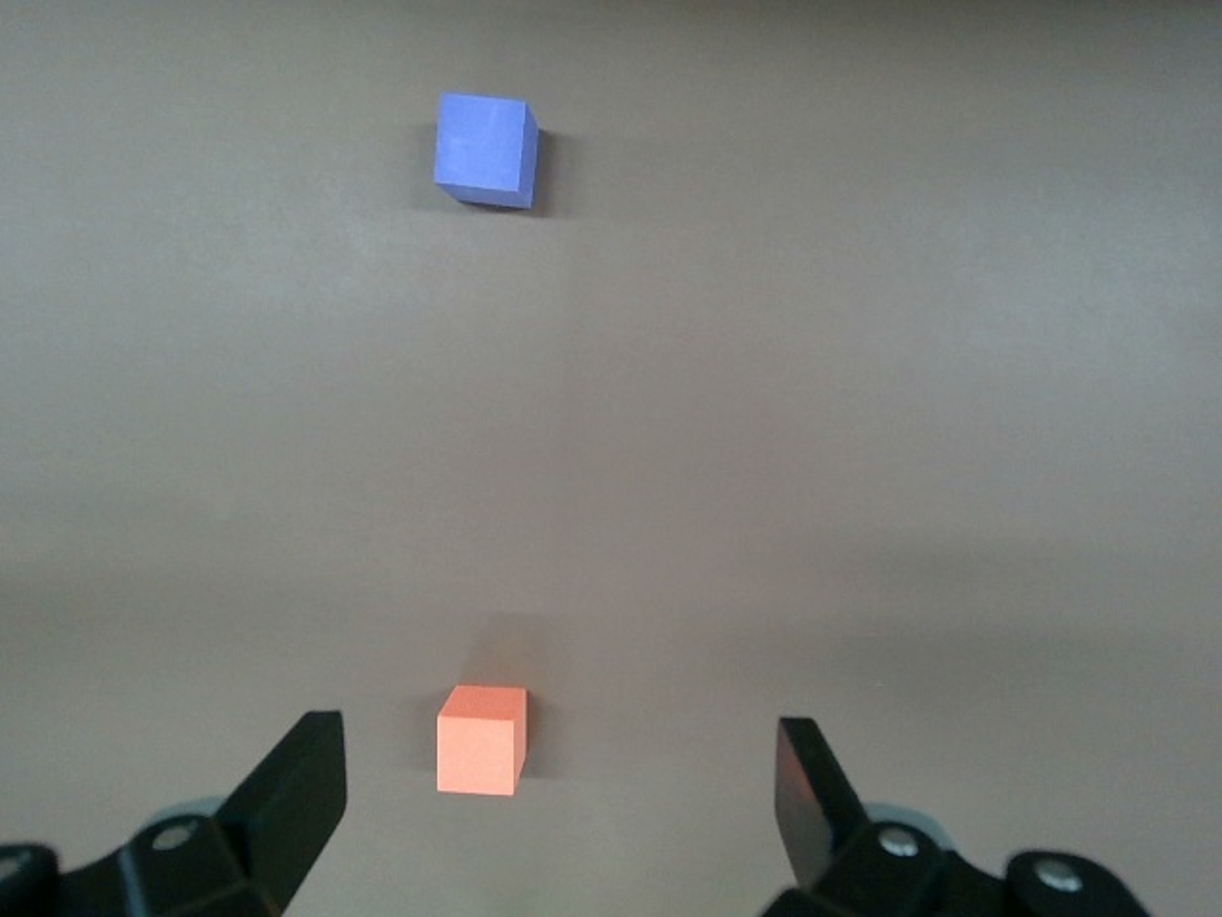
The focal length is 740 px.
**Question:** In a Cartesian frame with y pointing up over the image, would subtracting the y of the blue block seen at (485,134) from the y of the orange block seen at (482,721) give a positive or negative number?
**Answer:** negative

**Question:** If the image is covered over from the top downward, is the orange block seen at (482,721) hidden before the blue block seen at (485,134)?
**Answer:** no

